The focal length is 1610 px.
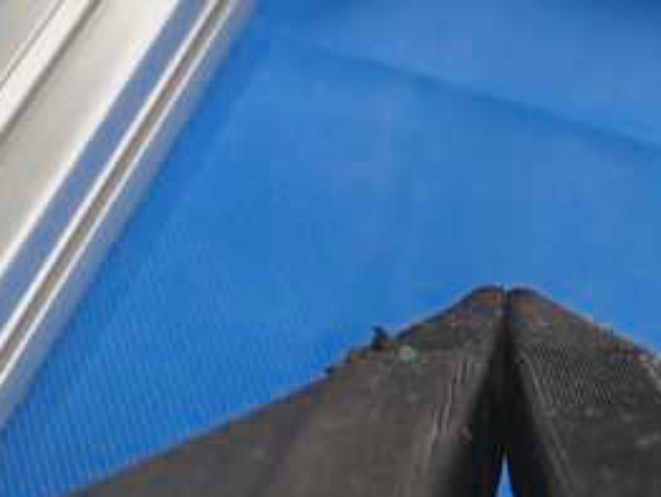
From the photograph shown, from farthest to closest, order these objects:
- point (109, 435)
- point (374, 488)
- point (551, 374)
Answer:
point (109, 435)
point (551, 374)
point (374, 488)

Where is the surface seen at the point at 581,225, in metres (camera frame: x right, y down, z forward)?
(0.044, -0.004, 0.278)

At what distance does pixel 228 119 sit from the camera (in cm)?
29.4

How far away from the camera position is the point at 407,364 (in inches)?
4.71

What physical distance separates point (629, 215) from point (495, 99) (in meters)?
0.035

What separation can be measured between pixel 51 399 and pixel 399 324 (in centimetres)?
5.7

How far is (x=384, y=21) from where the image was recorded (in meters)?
0.309

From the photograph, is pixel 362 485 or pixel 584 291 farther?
pixel 584 291

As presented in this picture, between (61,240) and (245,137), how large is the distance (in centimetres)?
4.5

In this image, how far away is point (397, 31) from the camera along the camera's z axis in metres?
0.308

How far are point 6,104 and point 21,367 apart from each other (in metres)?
0.044

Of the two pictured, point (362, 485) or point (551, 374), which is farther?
point (551, 374)

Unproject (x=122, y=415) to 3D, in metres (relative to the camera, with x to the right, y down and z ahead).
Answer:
(-0.033, 0.026, 0.256)

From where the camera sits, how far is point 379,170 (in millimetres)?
286

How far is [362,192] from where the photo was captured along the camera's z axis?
0.283 m

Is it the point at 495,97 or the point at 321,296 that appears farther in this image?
the point at 495,97

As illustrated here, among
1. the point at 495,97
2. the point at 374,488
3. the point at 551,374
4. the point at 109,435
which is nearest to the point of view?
the point at 374,488

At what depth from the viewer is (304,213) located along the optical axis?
28.1 centimetres

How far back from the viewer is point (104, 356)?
0.263m

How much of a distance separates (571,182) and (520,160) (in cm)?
1.0

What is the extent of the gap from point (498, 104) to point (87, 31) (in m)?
0.075

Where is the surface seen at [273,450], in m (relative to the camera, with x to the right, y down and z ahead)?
(-0.003, 0.012, 0.095)

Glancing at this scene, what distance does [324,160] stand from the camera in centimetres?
28.8
